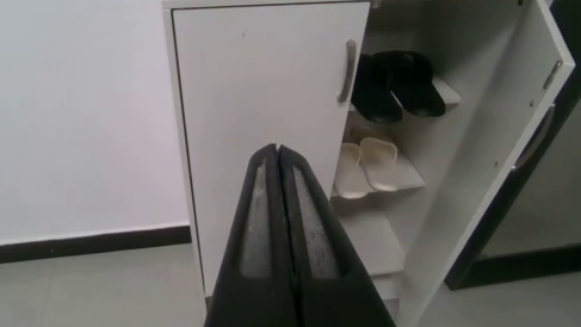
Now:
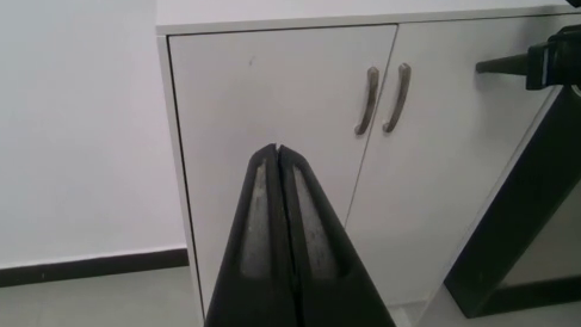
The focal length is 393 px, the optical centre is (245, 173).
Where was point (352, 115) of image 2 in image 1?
[334, 84]
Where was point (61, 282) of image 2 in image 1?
[70, 257]
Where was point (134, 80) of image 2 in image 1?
[140, 62]
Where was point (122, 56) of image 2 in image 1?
[129, 39]
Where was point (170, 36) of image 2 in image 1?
[174, 10]
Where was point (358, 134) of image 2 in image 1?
[340, 102]
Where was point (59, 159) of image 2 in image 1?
[70, 136]
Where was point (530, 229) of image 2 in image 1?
[504, 200]
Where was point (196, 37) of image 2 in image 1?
[197, 11]
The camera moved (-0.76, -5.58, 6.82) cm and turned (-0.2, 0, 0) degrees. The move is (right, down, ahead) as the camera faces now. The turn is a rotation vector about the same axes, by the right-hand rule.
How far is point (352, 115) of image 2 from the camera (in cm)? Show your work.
Same point in image 1: (334, 84)
Lens distortion: small
Corrected for the turn = (334, 84) rotated by (0.2, 0, 0) degrees = (334, 83)
Disparity in y = 83 - 115 = -32 px
Pixels from centre = 83 - 173 = -90 px
Depth = (focal length × move down - pixels from centre × move ahead) / disparity = (393 × (-5.58) - (-90) × 6.82) / (-32) = (-2192.94 - (-613.8)) / (-32) = -1579.14 / (-32) = 49.3 cm
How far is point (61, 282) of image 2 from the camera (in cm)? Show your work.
Same point in image 1: (70, 257)
Lens distortion: small
Corrected for the turn = (70, 257) rotated by (0.2, 0, 0) degrees = (70, 256)
Disparity in y = 256 - 282 = -26 px
Pixels from centre = 256 - 173 = 83 px
Depth = (focal length × move down - pixels from centre × move ahead) / disparity = (393 × (-5.58) - 83 × 6.82) / (-26) = (-2192.94 - 566.06) / (-26) = -2759 / (-26) = 106.1 cm
